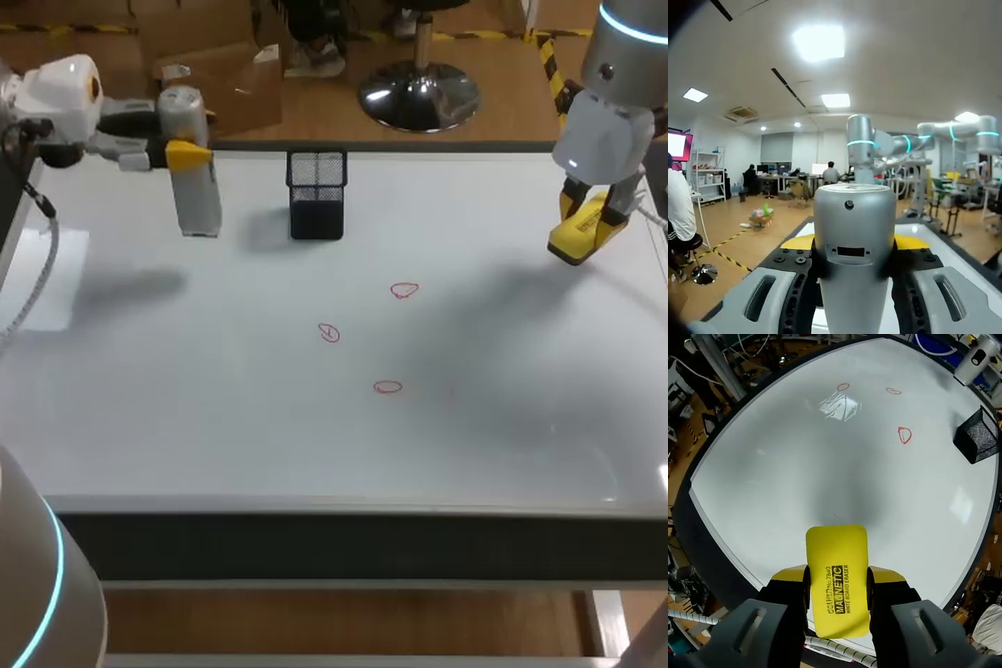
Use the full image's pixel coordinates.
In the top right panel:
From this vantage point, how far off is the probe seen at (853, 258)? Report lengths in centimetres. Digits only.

7

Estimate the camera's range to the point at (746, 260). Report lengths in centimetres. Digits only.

123

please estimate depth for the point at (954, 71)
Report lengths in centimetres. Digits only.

139

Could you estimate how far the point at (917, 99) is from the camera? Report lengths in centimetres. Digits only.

267

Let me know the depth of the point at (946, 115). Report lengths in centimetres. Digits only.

308

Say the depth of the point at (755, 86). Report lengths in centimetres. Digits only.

230

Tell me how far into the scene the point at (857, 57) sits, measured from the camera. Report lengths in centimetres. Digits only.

170

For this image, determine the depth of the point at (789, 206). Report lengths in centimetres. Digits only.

373

